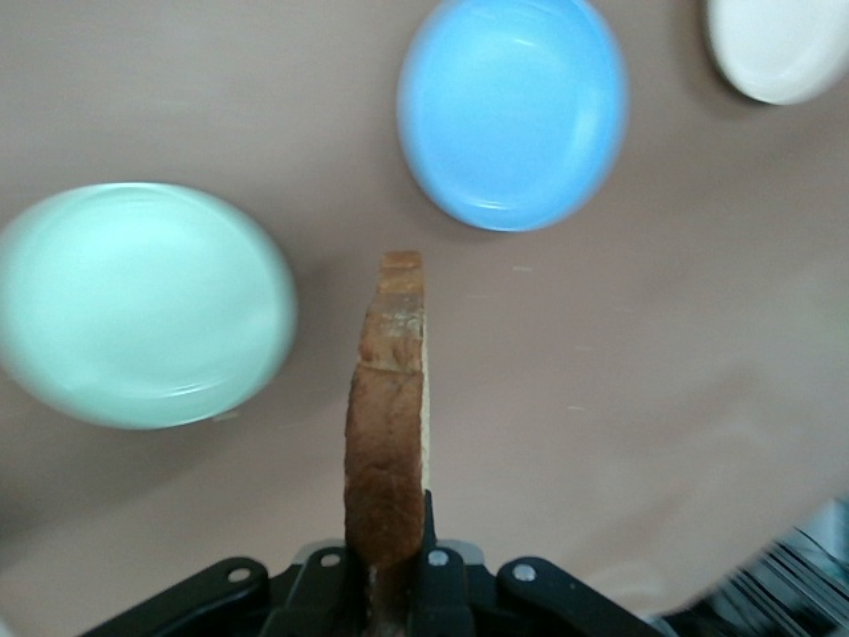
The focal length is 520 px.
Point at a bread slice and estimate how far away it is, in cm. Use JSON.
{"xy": [388, 441], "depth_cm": 12.1}
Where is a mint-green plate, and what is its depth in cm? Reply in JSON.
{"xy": [149, 305], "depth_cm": 42.3}
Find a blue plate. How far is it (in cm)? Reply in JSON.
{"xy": [514, 86], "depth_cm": 44.7}
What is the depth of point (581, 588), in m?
0.106
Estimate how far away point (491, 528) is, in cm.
62.6
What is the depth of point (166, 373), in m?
0.442
